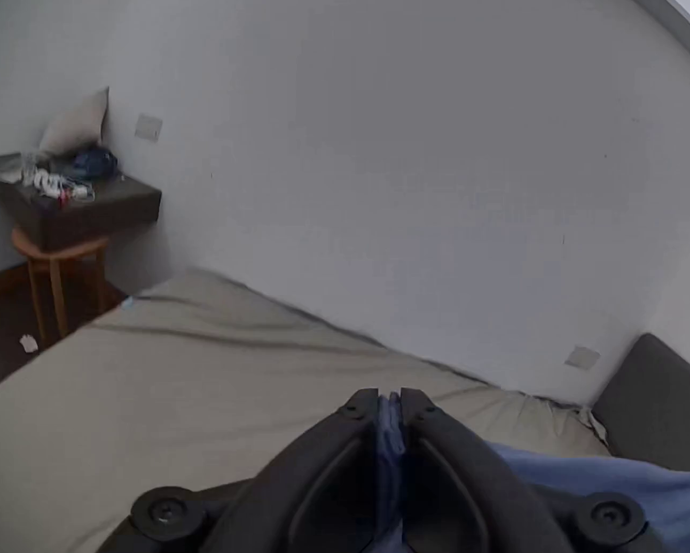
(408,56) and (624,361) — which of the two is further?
(624,361)

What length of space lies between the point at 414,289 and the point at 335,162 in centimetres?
52.6

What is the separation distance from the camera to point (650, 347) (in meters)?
0.846

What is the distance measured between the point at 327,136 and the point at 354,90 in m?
0.184

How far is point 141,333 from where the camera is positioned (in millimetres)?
775

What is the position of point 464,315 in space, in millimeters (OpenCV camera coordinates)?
(446, 152, 1071)

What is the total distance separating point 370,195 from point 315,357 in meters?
0.571

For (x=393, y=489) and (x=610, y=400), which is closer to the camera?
(x=393, y=489)

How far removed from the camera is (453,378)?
1106 millimetres

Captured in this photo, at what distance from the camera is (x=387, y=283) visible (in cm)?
108.8

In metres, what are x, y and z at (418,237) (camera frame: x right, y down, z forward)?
(0.250, -0.135, 1.012)

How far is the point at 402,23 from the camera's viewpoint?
774 millimetres

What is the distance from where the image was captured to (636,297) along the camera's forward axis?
887mm

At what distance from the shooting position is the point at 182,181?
3.700ft

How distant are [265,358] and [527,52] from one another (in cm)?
134.2

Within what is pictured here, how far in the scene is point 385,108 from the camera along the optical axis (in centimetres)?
89.1

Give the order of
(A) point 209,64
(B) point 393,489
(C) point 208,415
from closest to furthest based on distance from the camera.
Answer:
(B) point 393,489, (C) point 208,415, (A) point 209,64

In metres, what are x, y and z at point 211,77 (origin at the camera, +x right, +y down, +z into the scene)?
(-0.553, -0.760, 0.959)

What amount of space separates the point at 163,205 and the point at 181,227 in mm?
143

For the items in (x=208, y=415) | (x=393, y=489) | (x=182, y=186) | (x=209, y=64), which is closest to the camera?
(x=393, y=489)

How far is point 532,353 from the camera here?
106.8 cm

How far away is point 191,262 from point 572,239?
1.551 meters

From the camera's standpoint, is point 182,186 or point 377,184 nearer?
point 377,184
